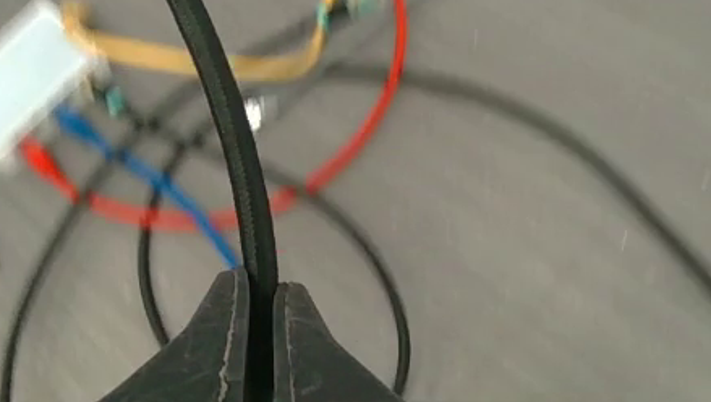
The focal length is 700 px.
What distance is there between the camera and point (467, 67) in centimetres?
44.6

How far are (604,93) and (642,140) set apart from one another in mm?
36

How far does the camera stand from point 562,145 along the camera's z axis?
16.53 inches

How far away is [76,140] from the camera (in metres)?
0.450

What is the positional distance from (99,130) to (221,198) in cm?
10.3

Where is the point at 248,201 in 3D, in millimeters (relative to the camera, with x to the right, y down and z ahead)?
(-21, 0, 135)

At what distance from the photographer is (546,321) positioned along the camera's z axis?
0.380 meters

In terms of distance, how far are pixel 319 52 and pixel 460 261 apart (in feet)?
0.548

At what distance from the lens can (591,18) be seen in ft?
1.485

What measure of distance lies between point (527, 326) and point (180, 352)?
0.309m

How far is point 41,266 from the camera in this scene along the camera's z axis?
41.3cm

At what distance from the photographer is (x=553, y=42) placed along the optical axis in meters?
0.448

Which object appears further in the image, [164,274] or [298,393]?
[164,274]

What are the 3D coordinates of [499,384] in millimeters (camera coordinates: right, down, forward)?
(73, 95, 368)

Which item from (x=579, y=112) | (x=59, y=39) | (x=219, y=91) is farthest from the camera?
(x=59, y=39)

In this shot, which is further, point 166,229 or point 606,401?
point 166,229

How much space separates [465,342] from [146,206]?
8.08 inches

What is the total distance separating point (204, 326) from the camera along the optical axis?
108 millimetres

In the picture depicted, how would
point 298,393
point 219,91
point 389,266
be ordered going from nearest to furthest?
point 298,393, point 219,91, point 389,266

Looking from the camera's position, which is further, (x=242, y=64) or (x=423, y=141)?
(x=242, y=64)

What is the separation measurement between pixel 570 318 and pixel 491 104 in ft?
0.443

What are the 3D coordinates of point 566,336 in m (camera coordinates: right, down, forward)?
(0.108, 0.070, 0.376)

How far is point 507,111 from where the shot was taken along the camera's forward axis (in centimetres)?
43.1
